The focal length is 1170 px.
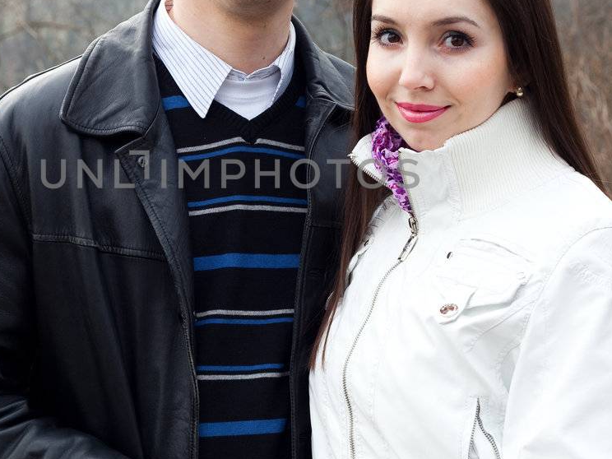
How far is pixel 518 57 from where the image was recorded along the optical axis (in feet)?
6.33

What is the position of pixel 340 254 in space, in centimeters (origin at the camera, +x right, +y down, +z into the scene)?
(6, 5, 224)

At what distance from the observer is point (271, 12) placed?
232 centimetres

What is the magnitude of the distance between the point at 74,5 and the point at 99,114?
10076mm

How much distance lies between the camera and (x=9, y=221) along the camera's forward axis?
209 centimetres

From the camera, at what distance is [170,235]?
212 centimetres

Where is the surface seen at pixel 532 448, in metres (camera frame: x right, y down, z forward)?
(0.31, 0.30, 1.65)

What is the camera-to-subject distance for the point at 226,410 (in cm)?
216

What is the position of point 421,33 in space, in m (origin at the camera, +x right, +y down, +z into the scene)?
(0.19, -0.32, 1.91)

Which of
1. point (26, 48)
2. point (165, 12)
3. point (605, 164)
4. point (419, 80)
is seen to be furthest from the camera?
point (26, 48)

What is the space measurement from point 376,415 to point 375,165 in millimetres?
442

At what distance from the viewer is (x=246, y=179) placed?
88.5 inches

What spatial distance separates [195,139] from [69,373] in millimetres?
502

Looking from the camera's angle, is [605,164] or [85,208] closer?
[85,208]

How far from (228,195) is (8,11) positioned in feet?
40.9

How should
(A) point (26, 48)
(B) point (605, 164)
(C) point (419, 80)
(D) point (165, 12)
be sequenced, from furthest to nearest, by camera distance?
(A) point (26, 48)
(B) point (605, 164)
(D) point (165, 12)
(C) point (419, 80)

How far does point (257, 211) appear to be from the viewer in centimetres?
223

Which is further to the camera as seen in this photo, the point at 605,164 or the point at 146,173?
the point at 605,164

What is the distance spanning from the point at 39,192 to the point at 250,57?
52cm

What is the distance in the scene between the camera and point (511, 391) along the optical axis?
1.71 meters

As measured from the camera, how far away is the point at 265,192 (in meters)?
2.25

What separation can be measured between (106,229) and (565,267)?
2.82ft
